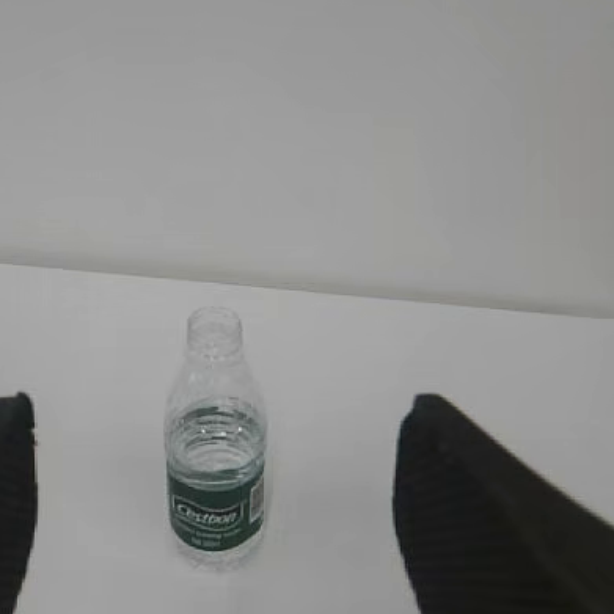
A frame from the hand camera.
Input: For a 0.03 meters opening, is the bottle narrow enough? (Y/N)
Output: N
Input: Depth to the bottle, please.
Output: 0.428 meters from the camera.
